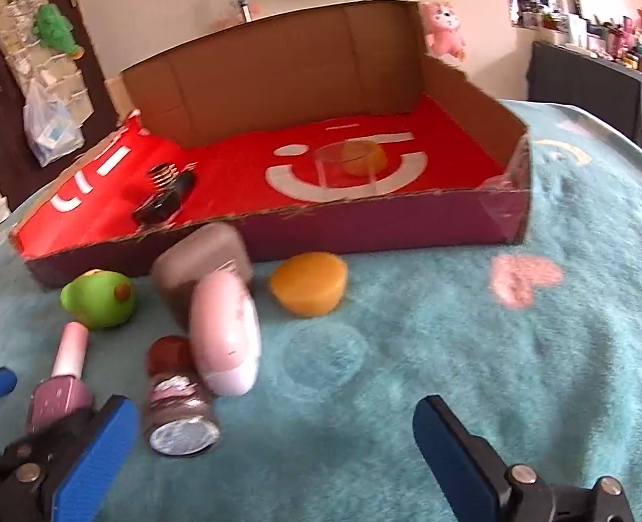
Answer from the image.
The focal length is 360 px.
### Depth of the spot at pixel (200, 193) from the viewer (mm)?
roughly 301 mm

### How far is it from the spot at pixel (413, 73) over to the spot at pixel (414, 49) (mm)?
roughly 29 mm

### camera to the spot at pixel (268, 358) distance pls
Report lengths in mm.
roughly 158 mm

